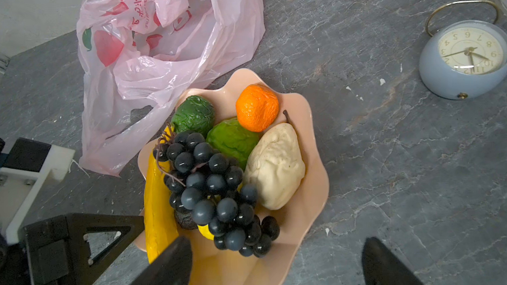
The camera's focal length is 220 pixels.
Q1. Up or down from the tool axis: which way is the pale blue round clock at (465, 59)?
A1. up

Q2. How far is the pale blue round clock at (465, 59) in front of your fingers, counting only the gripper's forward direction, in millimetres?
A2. approx. 196mm

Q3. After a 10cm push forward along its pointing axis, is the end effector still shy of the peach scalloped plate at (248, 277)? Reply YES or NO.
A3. NO

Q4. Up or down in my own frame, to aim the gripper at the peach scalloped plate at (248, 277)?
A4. down

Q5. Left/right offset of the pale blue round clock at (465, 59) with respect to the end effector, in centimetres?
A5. right 22.0cm

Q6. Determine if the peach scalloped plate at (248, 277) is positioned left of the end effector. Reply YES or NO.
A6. YES

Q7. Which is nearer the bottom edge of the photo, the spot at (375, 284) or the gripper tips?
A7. the spot at (375, 284)

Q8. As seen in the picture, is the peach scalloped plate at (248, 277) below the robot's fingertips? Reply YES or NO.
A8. YES

